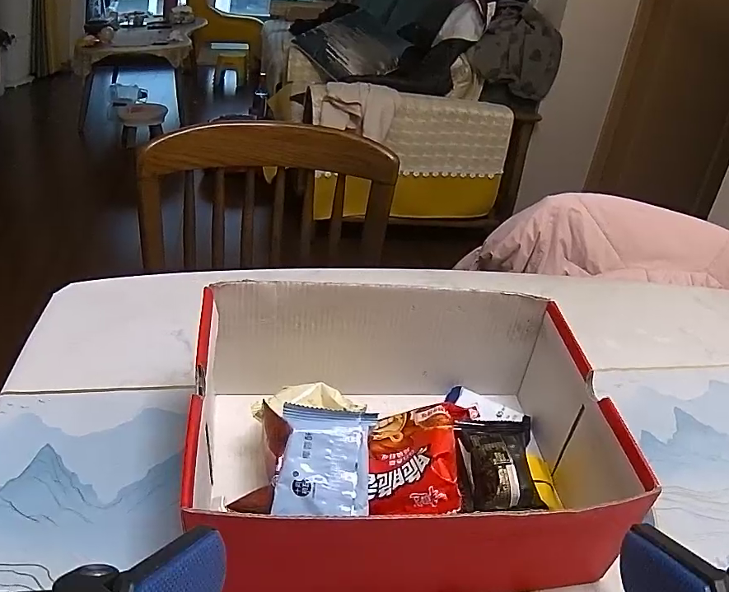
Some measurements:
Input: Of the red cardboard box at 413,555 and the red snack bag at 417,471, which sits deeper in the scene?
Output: red snack bag
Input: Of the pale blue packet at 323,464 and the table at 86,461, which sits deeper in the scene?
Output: table
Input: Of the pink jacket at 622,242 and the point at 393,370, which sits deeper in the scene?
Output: pink jacket at 622,242
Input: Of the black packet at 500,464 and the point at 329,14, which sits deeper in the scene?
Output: point at 329,14
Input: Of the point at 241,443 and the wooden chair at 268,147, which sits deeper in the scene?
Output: wooden chair at 268,147
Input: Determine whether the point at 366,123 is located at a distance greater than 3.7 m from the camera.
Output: no
